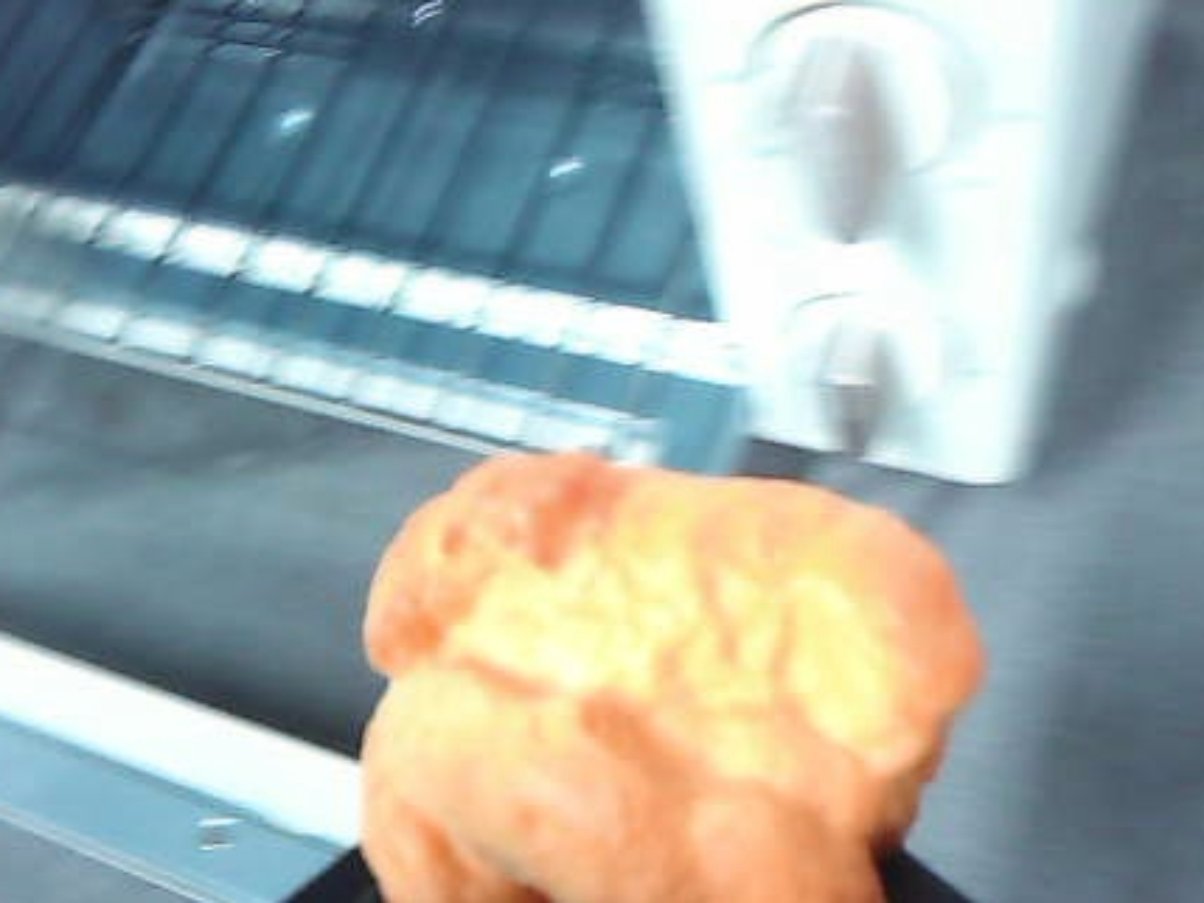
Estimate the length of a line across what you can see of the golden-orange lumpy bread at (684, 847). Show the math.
Real span ≈ 3.9 cm
Endpoints: (364, 840), (886, 853)
Span in pixels = √((886 - 364)² + (853 - 840)²) = 522 px
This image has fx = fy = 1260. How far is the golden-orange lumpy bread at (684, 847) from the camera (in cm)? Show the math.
Depth = focal length × real span / span in pixels = 1260 × 3.9 / 522 = 9.4 cm
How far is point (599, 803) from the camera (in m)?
0.083
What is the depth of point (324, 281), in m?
0.391
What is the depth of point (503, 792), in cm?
8.4
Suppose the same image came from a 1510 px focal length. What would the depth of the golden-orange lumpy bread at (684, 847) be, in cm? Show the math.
Depth = focal length × real span / span in pixels = 1510 × 3.9 / 522 = 11.3 cm
